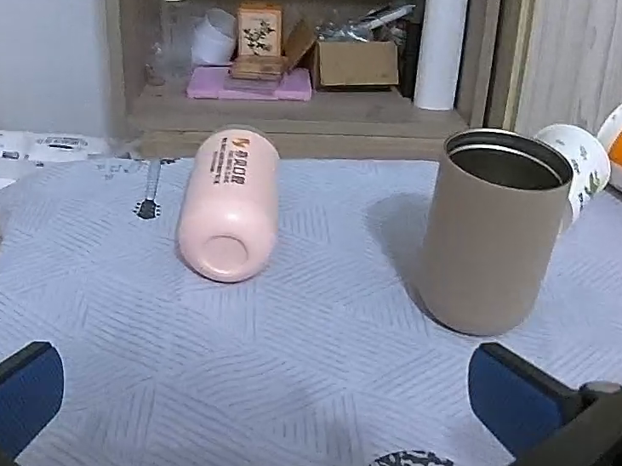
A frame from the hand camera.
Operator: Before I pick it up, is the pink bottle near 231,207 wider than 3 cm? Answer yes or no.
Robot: Yes.
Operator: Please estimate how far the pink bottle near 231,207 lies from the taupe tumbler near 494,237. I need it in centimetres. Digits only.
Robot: 15.0
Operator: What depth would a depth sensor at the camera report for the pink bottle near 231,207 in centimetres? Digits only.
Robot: 36.9
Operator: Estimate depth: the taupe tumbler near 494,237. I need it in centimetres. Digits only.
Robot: 31.4
